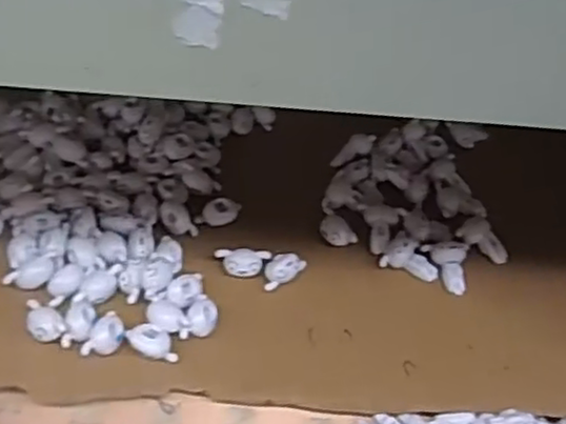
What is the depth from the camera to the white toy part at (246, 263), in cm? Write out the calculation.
Opposite edges: (213, 256), (272, 256)
True span across the view ~ 3.8 cm
Apparent span = 272 - 213 = 59 px
Focal length ~ 730 px
Distance = focal length * true span / apparent span = 730 * 3.8 / 59 = 47.0 cm
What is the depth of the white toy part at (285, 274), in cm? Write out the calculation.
Opposite edges: (265, 290), (301, 259)
True span across the view ~ 3.1 cm
Apparent span = sqrt((301 - 265)**2 + (290 - 259)**2) = 48 px
Distance = focal length * true span / apparent span = 730 * 3.1 / 48 = 47.1 cm
